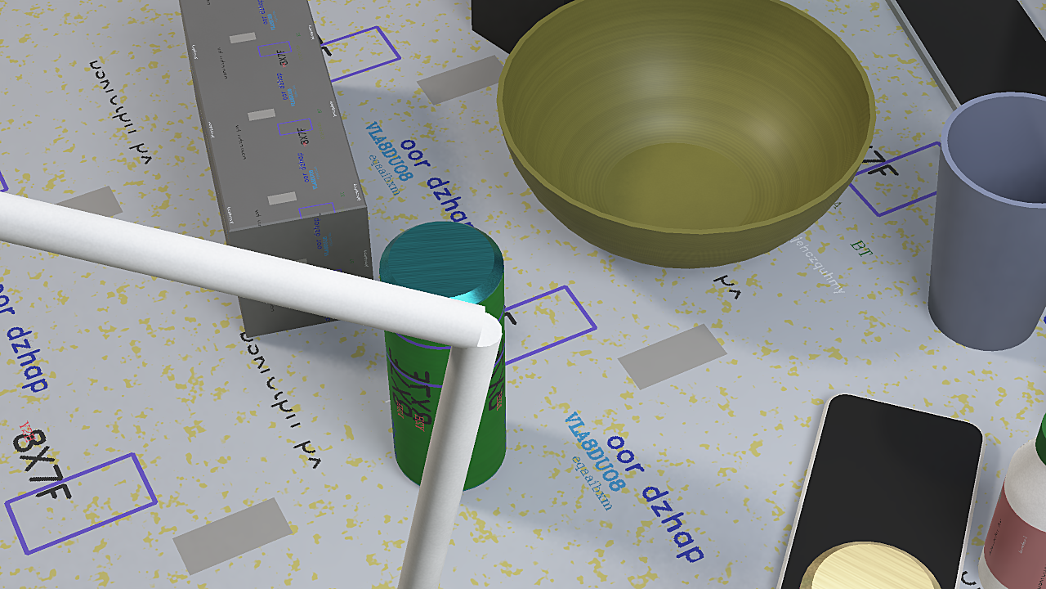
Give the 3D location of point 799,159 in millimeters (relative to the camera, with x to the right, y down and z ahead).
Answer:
(148, -72, 1002)

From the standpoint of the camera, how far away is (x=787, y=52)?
3.326 ft

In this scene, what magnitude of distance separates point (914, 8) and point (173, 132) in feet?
1.431

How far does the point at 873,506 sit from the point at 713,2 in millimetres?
308

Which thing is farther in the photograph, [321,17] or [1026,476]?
[321,17]

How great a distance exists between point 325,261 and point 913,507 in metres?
0.303

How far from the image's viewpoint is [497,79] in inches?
42.25

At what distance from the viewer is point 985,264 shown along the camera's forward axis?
0.884m

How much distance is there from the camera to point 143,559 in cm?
85.2

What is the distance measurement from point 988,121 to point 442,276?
29.3cm

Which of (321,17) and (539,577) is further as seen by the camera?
(321,17)

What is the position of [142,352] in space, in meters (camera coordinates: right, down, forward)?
(-0.190, 0.029, 0.935)

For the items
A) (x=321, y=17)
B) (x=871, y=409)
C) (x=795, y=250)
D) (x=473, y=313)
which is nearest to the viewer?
(x=473, y=313)

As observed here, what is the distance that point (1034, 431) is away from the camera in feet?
2.956

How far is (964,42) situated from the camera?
1082 millimetres

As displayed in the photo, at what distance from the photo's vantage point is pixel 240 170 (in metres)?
0.911

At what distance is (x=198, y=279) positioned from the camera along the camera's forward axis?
464 mm

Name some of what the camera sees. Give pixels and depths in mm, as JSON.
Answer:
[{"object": "box", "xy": [275, 143], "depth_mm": 924}, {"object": "bowl", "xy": [685, 124], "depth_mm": 1037}]
